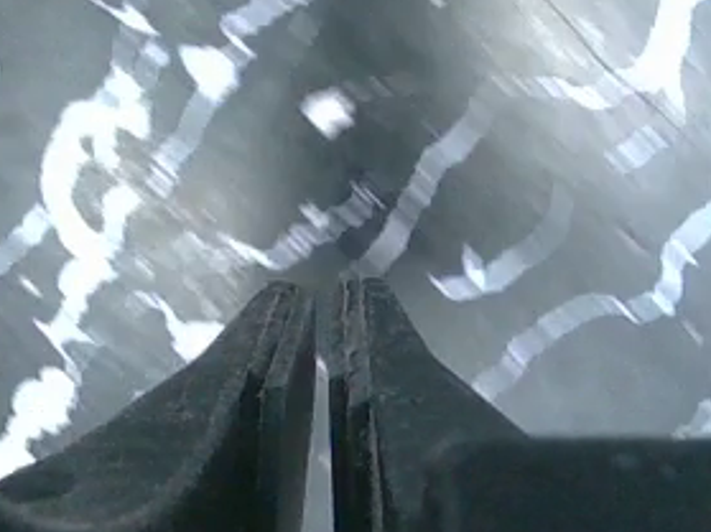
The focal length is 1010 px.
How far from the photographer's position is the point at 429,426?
0.086 metres

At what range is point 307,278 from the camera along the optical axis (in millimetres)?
180

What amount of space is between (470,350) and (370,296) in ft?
0.182

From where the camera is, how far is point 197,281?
7.11 inches

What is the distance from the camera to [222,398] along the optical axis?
0.315 ft

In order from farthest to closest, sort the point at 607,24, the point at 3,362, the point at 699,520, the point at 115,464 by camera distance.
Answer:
the point at 3,362 > the point at 607,24 > the point at 115,464 > the point at 699,520

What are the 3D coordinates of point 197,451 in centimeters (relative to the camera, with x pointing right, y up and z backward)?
(-1.3, -1.5, -8.2)

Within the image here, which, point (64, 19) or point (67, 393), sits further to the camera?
point (67, 393)

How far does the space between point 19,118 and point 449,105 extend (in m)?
0.074

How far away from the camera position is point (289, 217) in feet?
0.577

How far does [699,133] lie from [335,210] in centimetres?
6.4

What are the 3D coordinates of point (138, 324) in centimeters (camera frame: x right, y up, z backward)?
(-3.9, -1.0, -18.4)

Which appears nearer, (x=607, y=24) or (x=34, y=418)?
(x=607, y=24)

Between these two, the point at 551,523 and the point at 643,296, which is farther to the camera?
the point at 643,296

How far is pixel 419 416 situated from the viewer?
0.089 m

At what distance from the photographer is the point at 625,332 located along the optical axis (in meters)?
0.181

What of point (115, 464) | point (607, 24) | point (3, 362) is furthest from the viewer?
point (3, 362)

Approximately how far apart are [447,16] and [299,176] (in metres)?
0.037

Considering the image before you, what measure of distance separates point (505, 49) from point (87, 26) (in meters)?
0.070

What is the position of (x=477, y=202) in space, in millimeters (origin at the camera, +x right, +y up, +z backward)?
(21, 11, -174)

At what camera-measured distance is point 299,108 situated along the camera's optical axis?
16.9 cm

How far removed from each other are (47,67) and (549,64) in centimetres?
8.5

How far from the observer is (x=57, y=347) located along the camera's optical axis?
7.33 inches
